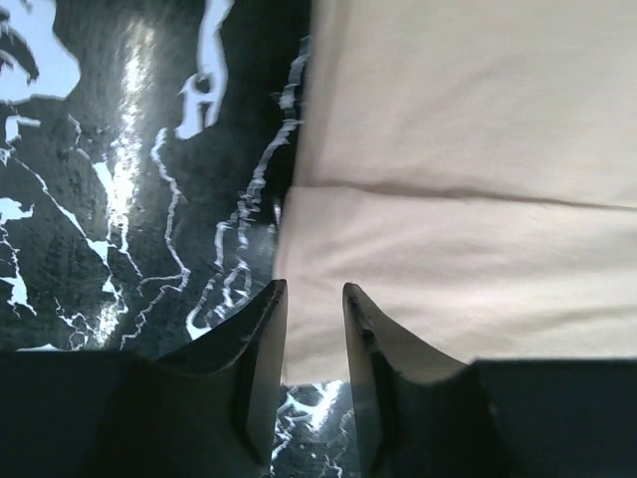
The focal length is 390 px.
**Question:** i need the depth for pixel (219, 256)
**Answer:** That's 17 cm.

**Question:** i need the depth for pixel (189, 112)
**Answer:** That's 14 cm.

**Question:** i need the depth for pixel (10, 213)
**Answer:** That's 15 cm.

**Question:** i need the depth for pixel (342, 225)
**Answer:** That's 18 cm.

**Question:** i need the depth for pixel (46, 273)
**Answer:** That's 16 cm.

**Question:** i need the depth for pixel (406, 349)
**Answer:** That's 8 cm.

